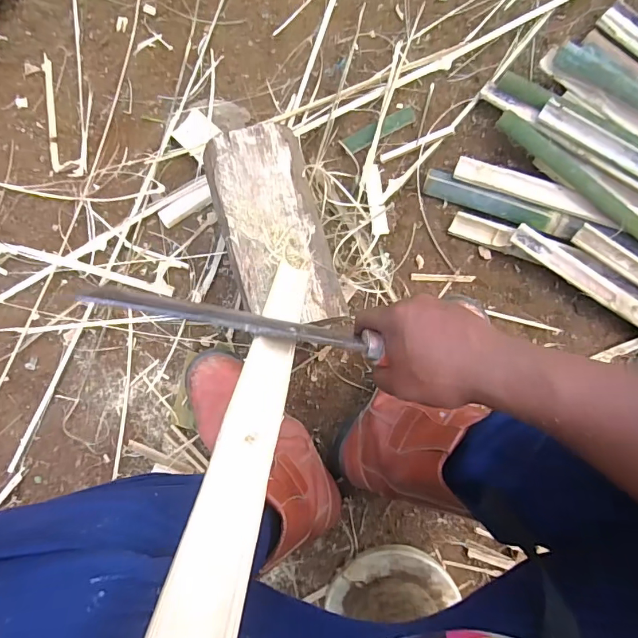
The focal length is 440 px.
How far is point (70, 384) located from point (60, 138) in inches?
16.00

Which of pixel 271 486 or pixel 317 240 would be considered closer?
pixel 271 486

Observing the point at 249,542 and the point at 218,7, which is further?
the point at 218,7

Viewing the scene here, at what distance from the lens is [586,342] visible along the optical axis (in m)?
0.649

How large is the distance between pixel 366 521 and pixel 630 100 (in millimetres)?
694

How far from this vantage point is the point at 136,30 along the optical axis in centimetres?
70.4

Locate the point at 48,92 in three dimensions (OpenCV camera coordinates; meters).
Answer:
(-0.455, -0.380, 0.709)

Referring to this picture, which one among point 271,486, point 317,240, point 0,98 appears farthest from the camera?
point 0,98

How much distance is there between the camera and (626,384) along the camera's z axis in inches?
11.07

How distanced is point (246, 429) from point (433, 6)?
0.733 metres

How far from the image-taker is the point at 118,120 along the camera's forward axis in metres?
0.699

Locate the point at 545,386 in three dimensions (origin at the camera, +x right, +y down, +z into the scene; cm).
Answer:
(14.9, 4.4, 30.2)

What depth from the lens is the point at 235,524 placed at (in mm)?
222

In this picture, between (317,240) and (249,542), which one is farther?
(317,240)

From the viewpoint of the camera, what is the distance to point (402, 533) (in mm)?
667

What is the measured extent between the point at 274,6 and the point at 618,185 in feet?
1.924

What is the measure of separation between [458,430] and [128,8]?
816 mm

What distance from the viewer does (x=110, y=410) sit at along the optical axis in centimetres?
69.5

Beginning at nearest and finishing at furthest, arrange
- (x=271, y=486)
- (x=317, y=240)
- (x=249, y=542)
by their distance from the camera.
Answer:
(x=249, y=542) < (x=271, y=486) < (x=317, y=240)

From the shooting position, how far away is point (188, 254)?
688mm

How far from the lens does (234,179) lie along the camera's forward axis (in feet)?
1.814

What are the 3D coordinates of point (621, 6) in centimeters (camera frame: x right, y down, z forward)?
(44.6, -46.2, 66.0)

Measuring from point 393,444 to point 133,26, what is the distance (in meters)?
0.766
